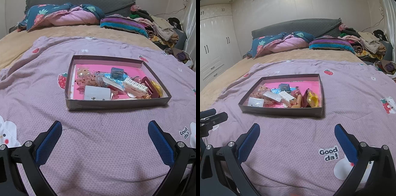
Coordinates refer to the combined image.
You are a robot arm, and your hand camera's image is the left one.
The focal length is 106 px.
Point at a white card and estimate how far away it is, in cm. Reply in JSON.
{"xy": [97, 94], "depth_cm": 24.9}
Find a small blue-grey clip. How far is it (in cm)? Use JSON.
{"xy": [116, 73], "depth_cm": 34.2}
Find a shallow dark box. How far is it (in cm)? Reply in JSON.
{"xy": [116, 103], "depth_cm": 24.4}
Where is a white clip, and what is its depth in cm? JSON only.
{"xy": [136, 85], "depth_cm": 28.7}
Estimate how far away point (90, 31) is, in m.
0.854
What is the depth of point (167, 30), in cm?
135.5
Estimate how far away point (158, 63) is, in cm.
52.8
